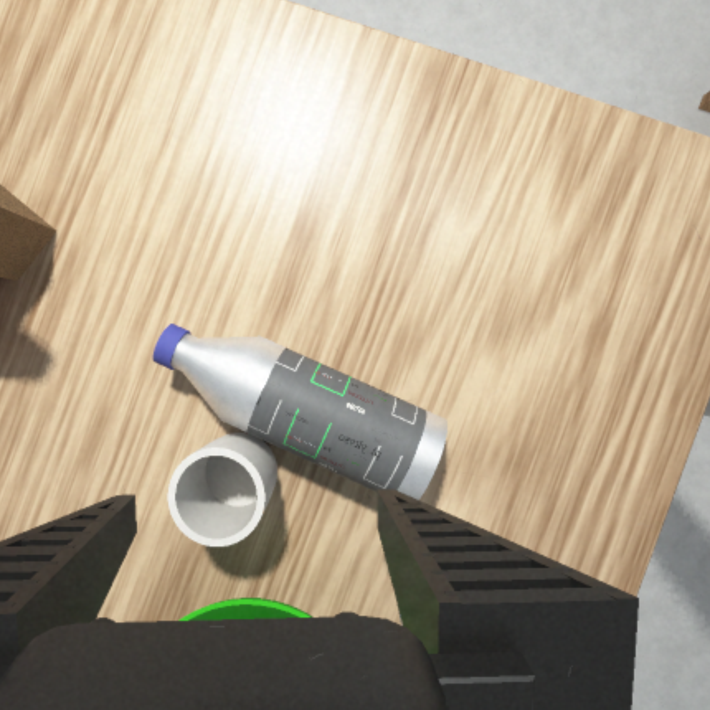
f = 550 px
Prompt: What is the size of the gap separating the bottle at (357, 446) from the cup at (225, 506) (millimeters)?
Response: 6

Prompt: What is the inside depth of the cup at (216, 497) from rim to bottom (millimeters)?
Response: 69

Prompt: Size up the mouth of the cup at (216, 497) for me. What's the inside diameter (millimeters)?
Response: 51

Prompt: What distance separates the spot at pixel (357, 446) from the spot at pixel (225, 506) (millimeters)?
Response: 122

